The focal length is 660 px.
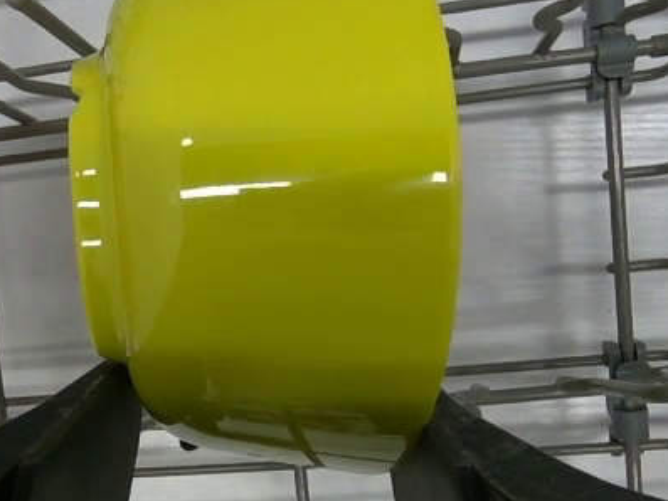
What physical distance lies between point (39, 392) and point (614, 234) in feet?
0.602

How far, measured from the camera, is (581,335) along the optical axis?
236 millimetres

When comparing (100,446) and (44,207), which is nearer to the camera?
(100,446)

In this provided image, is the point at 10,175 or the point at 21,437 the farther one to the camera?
the point at 10,175

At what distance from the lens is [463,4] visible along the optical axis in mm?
227

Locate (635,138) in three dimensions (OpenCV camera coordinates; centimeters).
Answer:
(10.1, -3.7, 23.1)

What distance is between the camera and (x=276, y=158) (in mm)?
99

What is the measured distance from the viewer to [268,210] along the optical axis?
99 mm

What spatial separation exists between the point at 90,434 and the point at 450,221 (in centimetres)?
7.2

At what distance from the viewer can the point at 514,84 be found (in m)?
0.234

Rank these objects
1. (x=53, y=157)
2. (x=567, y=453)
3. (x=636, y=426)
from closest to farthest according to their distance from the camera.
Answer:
(x=567, y=453) < (x=636, y=426) < (x=53, y=157)

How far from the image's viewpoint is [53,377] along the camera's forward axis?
0.814 ft

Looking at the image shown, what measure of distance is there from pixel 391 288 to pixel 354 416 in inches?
0.98

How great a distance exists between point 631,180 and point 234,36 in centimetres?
17.6

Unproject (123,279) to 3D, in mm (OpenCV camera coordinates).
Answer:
(-35, 5, 108)

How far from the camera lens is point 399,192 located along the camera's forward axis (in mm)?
98

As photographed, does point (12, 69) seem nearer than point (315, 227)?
No

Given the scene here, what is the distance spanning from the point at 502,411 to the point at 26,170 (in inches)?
7.93

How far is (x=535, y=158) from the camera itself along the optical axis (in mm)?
236

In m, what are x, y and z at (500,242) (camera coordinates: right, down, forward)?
(0.059, -0.002, 0.240)

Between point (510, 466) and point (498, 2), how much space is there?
0.564 ft

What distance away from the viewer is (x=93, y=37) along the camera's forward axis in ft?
0.784

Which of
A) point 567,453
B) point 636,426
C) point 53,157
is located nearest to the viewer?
point 567,453
